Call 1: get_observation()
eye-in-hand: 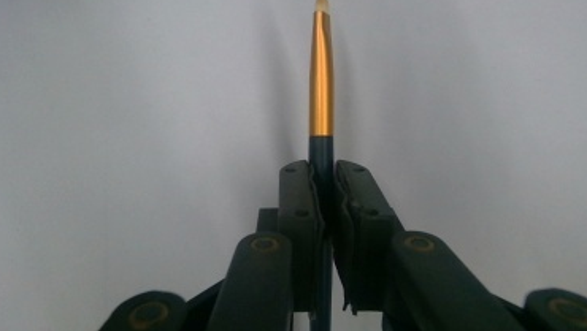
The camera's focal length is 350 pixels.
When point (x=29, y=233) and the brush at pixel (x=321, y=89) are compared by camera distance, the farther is point (x=29, y=233).
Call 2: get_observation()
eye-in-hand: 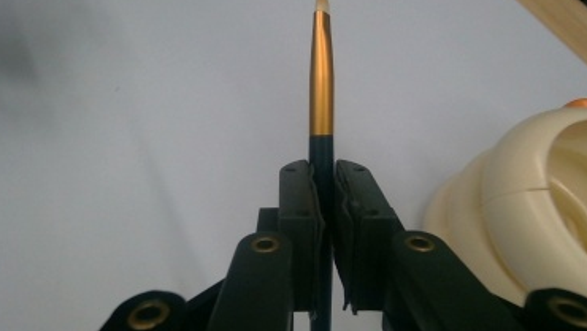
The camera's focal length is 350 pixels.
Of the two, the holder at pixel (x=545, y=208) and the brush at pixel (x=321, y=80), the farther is the holder.
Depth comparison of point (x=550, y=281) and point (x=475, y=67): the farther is point (x=475, y=67).
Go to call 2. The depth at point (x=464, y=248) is 17 cm.
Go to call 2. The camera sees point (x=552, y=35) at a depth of 32 cm.
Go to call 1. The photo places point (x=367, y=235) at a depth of 7 cm.
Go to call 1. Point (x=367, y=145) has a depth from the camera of 13 cm.
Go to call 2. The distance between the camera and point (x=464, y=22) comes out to 32 cm.
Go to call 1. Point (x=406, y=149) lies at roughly 13 cm from the camera.
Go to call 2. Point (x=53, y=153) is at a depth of 23 cm.
